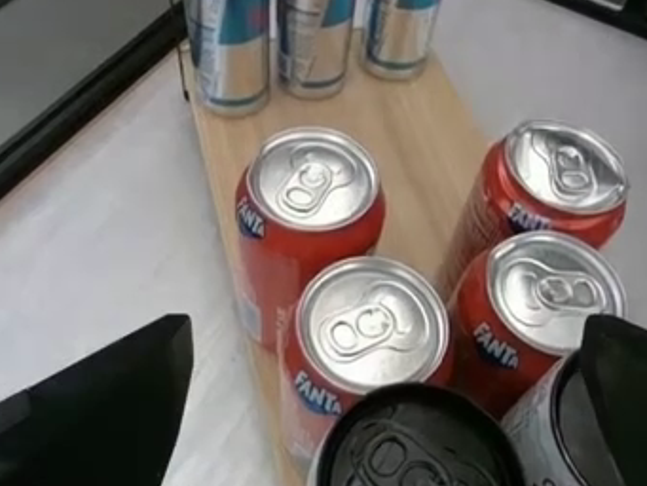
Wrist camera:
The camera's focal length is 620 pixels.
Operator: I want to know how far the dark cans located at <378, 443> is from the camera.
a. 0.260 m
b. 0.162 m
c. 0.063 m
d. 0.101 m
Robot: b
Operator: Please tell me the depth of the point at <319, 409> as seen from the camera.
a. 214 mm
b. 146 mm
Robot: a
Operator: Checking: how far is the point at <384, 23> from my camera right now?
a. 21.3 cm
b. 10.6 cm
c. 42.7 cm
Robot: c
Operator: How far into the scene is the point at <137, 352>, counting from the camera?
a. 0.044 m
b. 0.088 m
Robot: b
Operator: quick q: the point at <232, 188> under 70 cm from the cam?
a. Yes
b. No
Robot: a
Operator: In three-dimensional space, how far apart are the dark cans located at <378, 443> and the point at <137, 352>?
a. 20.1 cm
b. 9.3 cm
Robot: b
